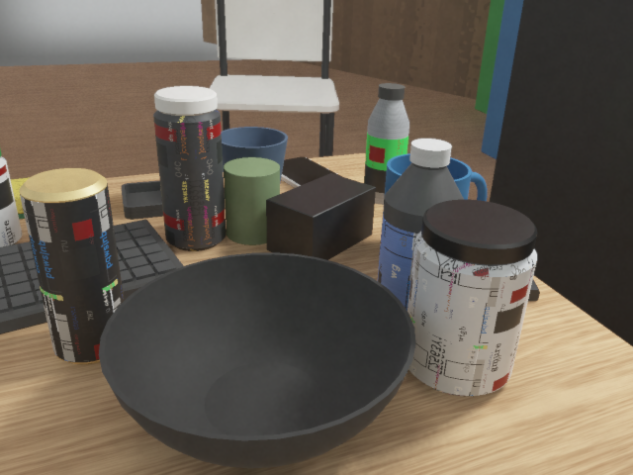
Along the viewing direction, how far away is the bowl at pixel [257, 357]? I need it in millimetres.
434 millimetres
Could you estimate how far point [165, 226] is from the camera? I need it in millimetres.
587 millimetres
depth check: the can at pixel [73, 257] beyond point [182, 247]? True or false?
False
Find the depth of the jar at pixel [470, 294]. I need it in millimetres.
365 millimetres
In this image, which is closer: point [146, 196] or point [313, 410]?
Point [313, 410]
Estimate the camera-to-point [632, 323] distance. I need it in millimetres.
776 millimetres
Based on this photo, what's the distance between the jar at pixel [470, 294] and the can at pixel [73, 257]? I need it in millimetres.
257 millimetres
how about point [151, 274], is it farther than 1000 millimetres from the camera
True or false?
False
